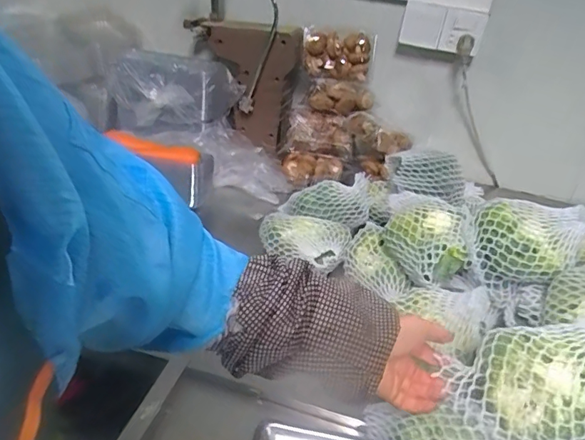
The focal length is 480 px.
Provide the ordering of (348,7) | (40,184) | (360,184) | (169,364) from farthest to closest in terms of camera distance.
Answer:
(348,7) → (360,184) → (169,364) → (40,184)

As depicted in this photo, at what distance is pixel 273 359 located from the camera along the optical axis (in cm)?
41.8

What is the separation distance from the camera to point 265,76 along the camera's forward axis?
0.983 metres

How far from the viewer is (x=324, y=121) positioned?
104.6 cm

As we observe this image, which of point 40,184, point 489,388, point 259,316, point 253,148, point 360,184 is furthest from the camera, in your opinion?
point 253,148

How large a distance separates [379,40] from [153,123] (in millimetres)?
493

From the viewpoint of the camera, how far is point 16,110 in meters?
0.219

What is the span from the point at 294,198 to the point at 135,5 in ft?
1.753

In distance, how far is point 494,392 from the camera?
1.580ft

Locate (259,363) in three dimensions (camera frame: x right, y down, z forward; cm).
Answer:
(-2.9, 12.7, 42.3)

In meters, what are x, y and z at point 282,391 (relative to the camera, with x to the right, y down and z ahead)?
(-0.012, 0.217, 0.603)

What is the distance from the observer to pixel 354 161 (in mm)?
1060

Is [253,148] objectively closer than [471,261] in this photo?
No

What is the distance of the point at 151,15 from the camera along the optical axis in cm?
98.6

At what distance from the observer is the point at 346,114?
1016mm

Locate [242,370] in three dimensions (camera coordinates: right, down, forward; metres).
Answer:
(-0.046, 0.136, 0.432)

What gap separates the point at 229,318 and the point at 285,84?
75.5cm

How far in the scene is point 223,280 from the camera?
16.25 inches

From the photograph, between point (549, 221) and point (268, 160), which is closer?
point (549, 221)

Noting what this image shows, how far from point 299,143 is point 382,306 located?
62.4cm

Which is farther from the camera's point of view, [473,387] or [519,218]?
[519,218]

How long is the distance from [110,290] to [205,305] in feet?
0.405

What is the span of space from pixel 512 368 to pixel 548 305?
151 millimetres
